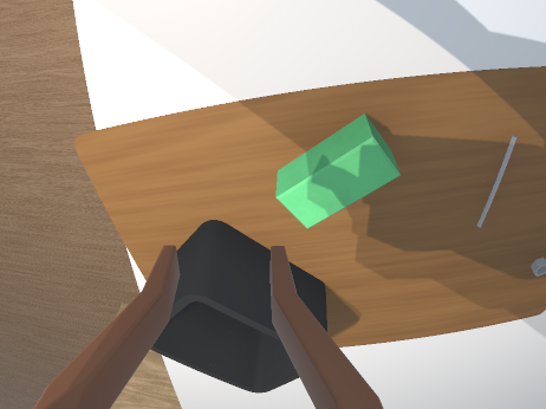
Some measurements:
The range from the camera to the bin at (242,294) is 26.5 centimeters.
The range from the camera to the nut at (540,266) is 30.8 centimeters.
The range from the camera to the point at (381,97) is 23.1 centimeters.
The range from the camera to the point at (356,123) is 23.6 centimeters.
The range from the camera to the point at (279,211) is 29.1 centimeters.
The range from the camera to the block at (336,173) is 22.8 centimeters.
